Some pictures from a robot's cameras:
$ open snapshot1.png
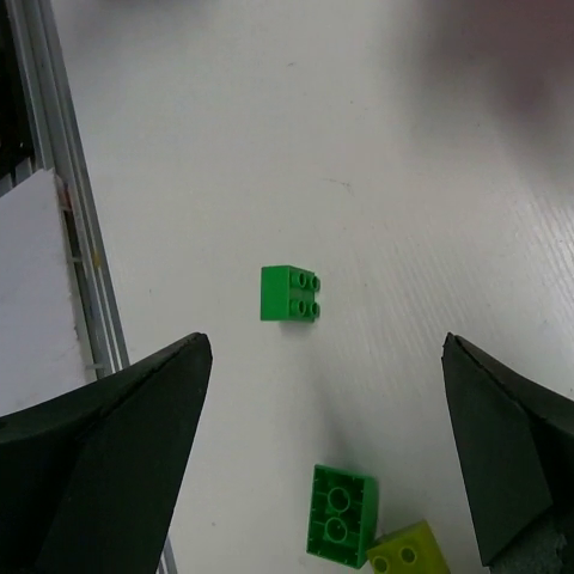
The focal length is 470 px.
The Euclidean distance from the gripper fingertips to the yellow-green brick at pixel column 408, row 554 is 5.8 inches.
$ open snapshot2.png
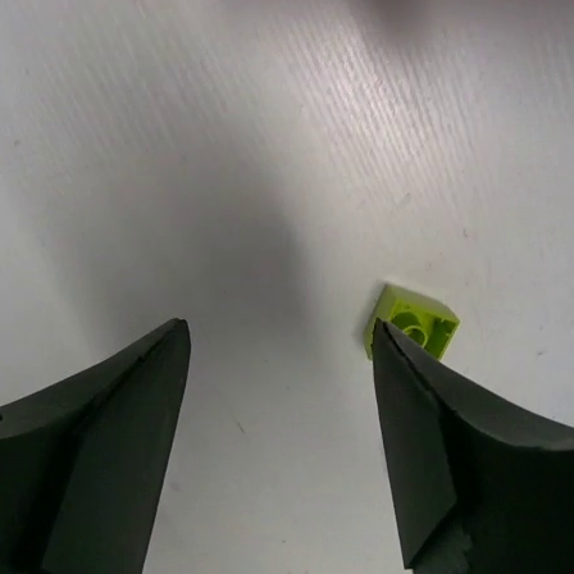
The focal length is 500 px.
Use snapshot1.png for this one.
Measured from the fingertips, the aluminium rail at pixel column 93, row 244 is 12.4 inches away.
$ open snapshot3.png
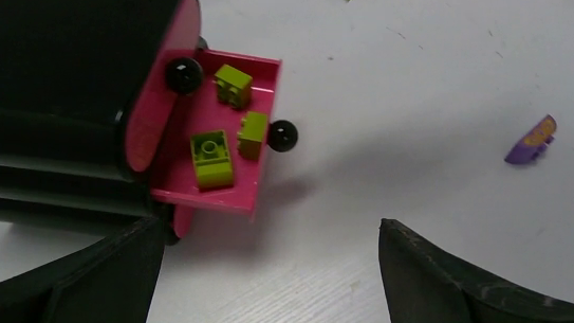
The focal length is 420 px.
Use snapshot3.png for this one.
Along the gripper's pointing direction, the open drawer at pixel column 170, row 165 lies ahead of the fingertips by 6.6 inches.
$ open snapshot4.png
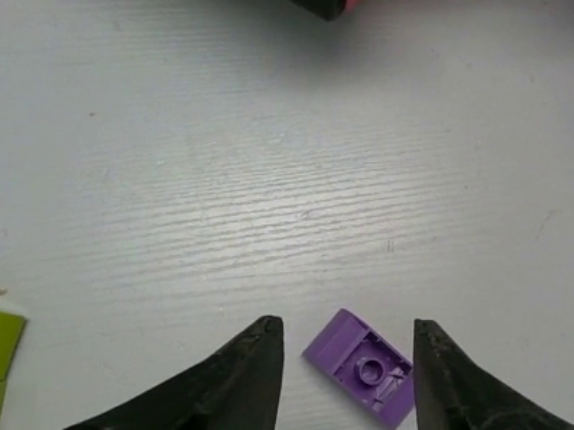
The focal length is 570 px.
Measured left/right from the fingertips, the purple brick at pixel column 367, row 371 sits 0.2 inches right.
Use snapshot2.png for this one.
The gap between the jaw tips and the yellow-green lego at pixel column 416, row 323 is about 3.8 inches.
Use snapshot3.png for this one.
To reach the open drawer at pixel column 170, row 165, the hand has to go left.
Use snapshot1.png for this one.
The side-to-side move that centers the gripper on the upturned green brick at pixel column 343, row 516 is 0.2 inches right.
